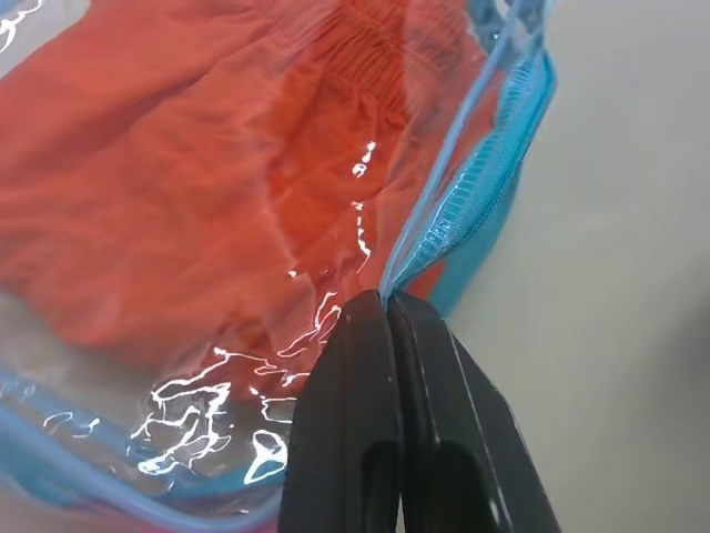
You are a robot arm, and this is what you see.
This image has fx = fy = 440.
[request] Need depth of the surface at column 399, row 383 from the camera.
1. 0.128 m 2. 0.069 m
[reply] 2.
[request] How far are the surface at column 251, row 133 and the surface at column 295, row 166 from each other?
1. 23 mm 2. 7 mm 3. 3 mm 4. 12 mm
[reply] 1.
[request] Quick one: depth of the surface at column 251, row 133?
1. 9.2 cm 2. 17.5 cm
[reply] 2.
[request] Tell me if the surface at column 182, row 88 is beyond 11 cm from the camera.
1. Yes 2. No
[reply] 1.
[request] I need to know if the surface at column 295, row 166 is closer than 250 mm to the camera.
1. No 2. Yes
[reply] 2.
